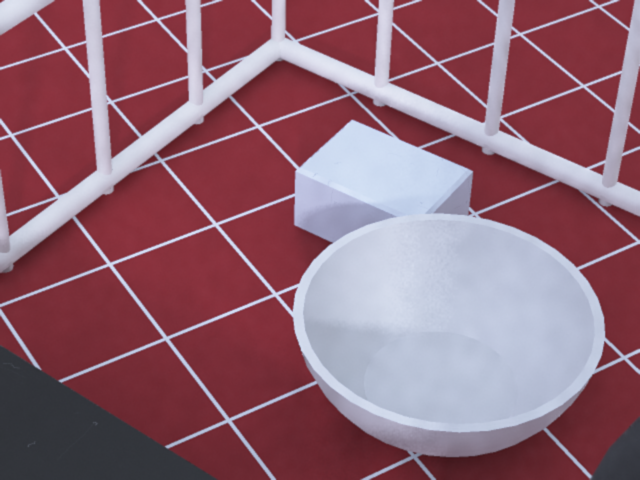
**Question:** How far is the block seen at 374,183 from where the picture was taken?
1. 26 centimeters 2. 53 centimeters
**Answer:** 2. 53 centimeters

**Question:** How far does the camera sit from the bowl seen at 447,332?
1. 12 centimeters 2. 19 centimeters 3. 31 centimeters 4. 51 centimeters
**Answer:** 4. 51 centimeters

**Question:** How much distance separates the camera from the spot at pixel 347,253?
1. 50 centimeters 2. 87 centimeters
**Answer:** 1. 50 centimeters

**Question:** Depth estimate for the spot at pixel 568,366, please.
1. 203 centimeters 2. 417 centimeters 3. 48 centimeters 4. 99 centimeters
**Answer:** 3. 48 centimeters

